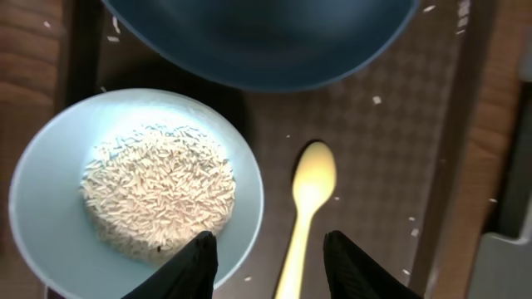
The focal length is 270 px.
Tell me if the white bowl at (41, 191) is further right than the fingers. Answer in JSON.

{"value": false}

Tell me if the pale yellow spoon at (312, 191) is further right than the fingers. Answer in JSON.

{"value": true}

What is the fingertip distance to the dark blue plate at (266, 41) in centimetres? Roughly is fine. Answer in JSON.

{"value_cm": 14}

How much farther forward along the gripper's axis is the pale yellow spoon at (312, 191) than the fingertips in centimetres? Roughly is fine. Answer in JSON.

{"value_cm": 10}

